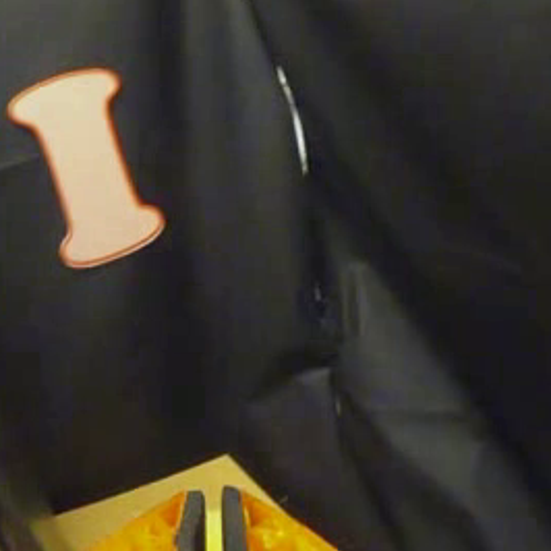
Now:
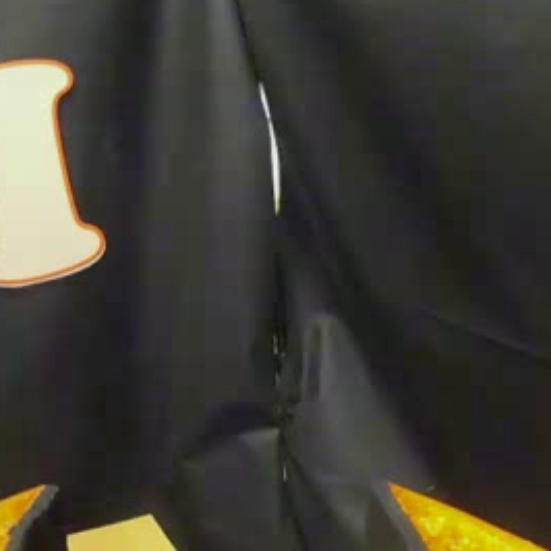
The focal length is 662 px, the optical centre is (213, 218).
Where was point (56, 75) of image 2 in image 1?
[104, 81]
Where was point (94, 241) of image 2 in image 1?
[154, 219]
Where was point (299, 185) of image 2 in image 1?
[323, 156]
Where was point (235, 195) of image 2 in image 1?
[268, 169]
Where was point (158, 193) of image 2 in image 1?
[202, 173]
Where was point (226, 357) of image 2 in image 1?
[279, 309]
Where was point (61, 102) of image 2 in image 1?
[110, 104]
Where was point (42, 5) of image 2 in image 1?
[82, 20]
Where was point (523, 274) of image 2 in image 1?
[514, 214]
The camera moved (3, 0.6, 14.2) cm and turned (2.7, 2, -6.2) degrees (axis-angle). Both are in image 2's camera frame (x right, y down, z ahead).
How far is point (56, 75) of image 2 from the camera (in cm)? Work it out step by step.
In image 1: (104, 81)
Lens distortion: too large to triangulate
Estimated depth ≈ 83.1 cm
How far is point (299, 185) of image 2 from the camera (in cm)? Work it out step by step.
In image 1: (323, 156)
Lens distortion: too large to triangulate
Estimated depth ≈ 86.8 cm
